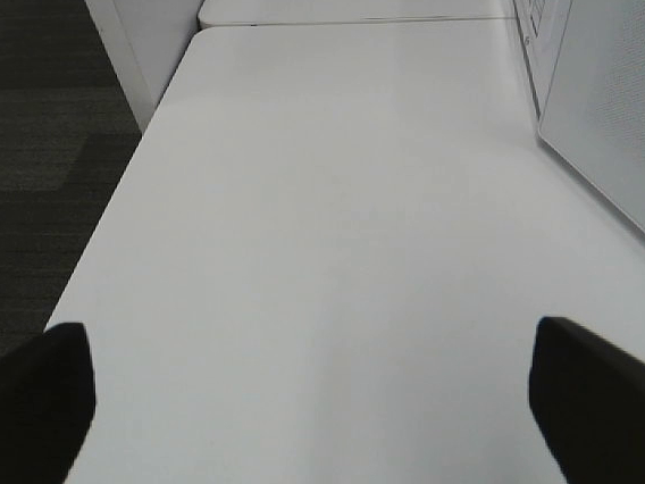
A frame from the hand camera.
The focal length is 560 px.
How long would a straight line from the spot at pixel [440, 311] to the spot at pixel [320, 403] be (cm)? A rough figure will do.
10 cm.
Please verify whether the lens is less than 62 cm from the spot at pixel [440, 311]. Answer yes or no.
Yes.
Quick one: depth of the spot at pixel [210, 378] (cm)? A rough figure will do.
36 cm.
Can you tell how far the spot at pixel [217, 49] is from the camera (cm)? A rough figure will do.
61 cm.
What depth would a depth sensor at the camera report for the spot at pixel [59, 23] (cm)? A rough figure will do.
234 cm.
I need to know which of the spot at pixel [276, 419] and the spot at pixel [107, 216] is farther from the camera.
The spot at pixel [107, 216].
What's the camera's distance to the spot at pixel [320, 403] (cm)? A rough figure will do.
34 cm.
